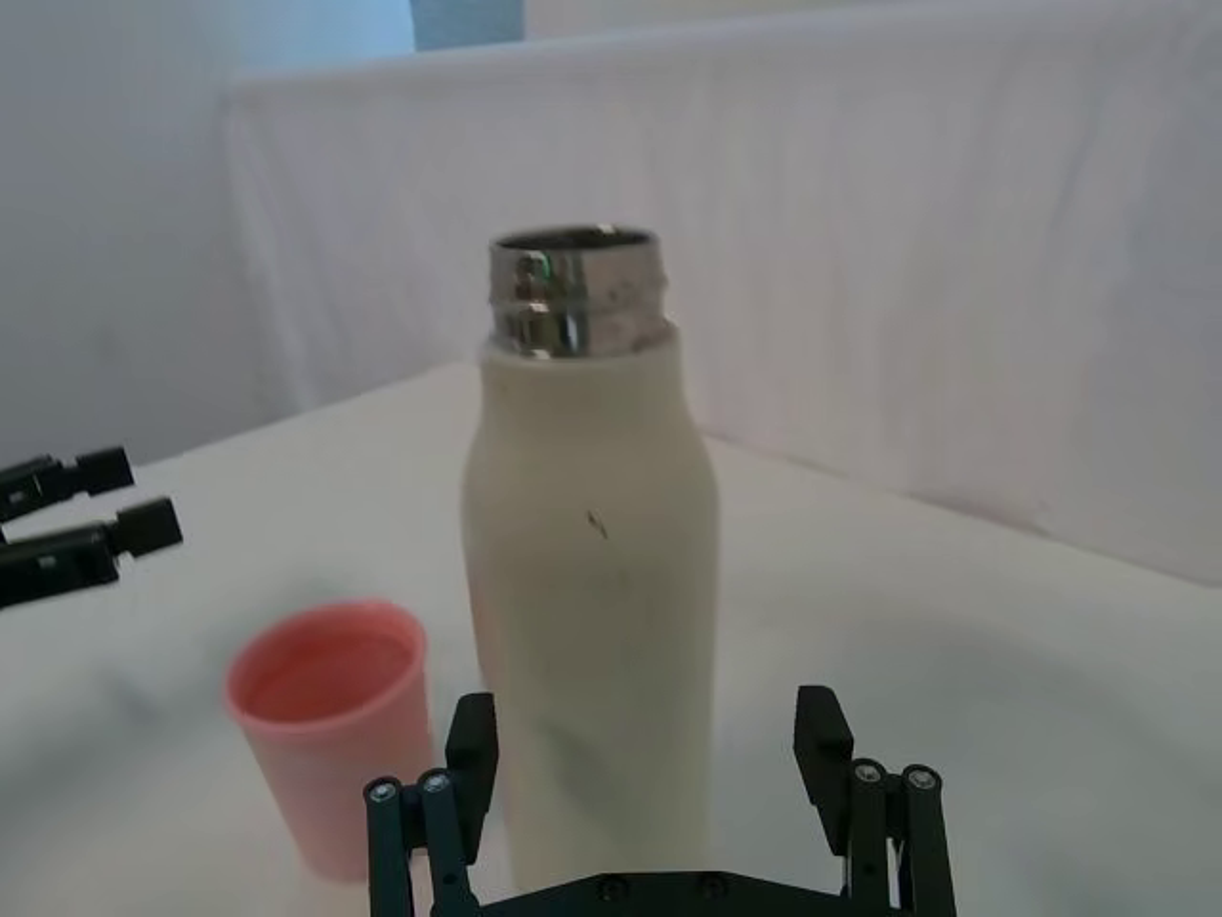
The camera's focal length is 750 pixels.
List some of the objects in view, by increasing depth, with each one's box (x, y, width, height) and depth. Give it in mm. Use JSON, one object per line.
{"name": "white metal bottle", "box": [462, 227, 256, 663], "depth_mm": 161}
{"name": "pink plastic cup", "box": [225, 600, 208, 281], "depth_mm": 292}
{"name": "white cloth", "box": [229, 0, 993, 583], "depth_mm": 431}

